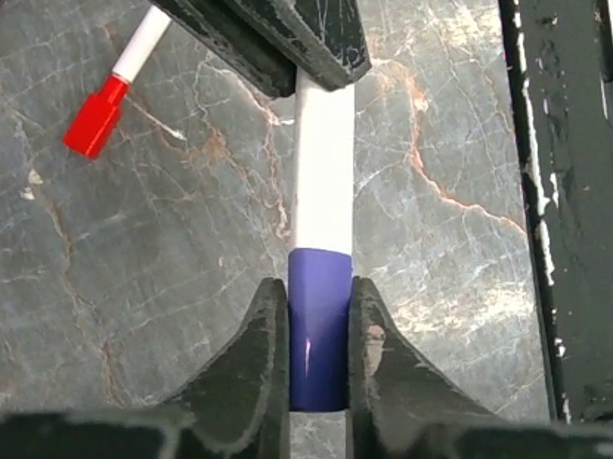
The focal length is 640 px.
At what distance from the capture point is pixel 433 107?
0.282m

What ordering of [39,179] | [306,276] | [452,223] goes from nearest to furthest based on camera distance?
[306,276]
[39,179]
[452,223]

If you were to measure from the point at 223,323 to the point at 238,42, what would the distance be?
17.4 cm

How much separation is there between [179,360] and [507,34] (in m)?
0.205

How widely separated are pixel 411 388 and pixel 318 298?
39mm

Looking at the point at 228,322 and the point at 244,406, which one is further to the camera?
the point at 228,322

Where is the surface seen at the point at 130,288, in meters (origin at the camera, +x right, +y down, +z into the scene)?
(-0.073, 0.024, 0.268)

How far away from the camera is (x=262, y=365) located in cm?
9.4

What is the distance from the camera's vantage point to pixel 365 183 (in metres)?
0.279

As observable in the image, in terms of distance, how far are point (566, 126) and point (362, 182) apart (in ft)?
0.329

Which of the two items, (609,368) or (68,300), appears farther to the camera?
(609,368)

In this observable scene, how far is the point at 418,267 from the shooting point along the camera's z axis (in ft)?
0.929

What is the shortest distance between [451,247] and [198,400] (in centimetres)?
21.9

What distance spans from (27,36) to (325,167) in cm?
19.0

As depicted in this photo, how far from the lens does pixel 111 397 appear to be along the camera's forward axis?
269mm

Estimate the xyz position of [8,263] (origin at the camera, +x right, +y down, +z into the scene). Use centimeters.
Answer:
(-12.0, 1.4, 26.2)

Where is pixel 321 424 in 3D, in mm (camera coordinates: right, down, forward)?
(2, 30, 100)

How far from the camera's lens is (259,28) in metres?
0.113

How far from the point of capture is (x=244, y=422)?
0.240ft

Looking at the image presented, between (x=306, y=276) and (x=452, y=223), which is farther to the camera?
(x=452, y=223)

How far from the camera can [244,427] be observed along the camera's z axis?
0.234 feet

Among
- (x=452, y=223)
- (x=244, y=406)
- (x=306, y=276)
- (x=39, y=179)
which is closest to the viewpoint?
(x=244, y=406)

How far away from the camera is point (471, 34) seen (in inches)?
11.13
